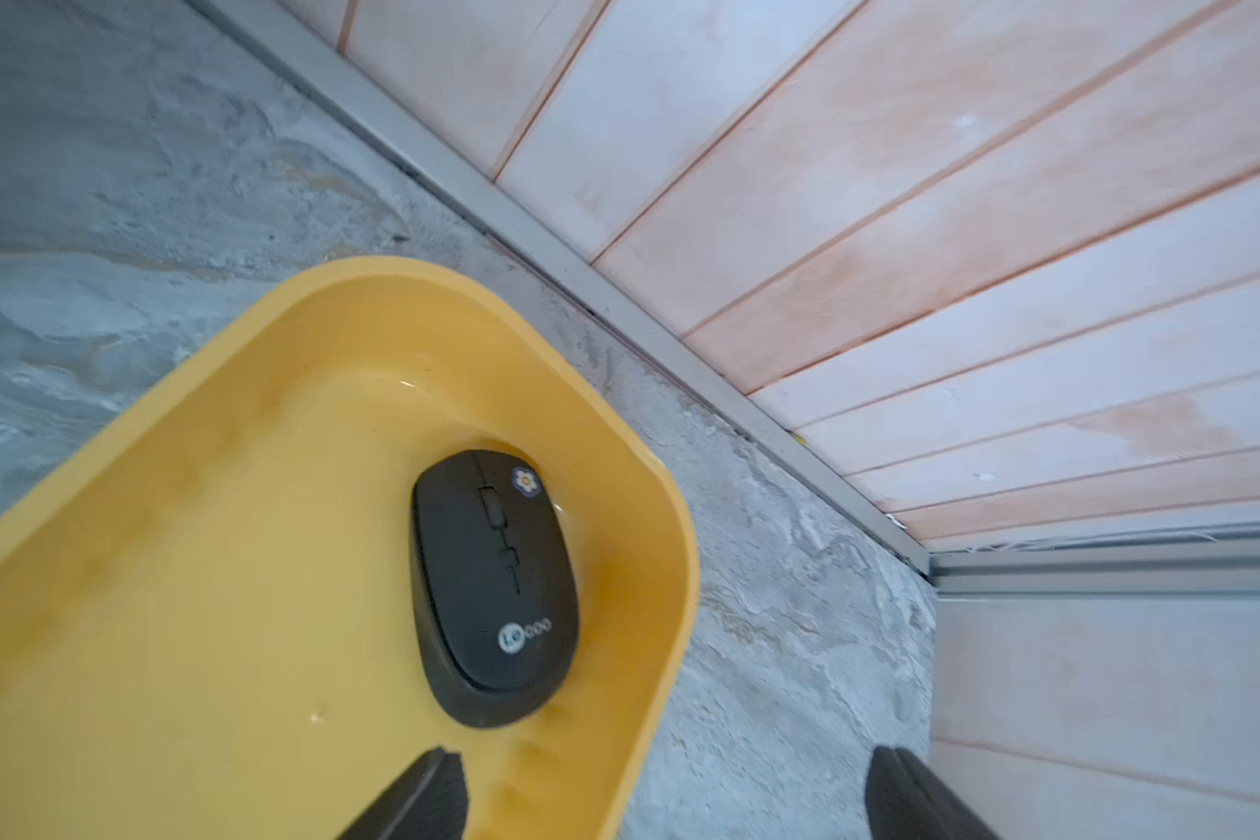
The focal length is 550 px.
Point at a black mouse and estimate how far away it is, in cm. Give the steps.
Pixel: (493, 586)
Edge pixels: (414, 599), (572, 574)
Span in the image = sqrt((572 - 414)**2 + (599 - 574)**2) = 160 px
Physical span ~ 5.7 cm
Depth = focal length * physical span / span in the image = 550 * 5.7 / 160 = 19.6 cm
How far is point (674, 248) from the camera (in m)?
0.293
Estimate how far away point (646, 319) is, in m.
0.322
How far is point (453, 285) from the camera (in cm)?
16.9
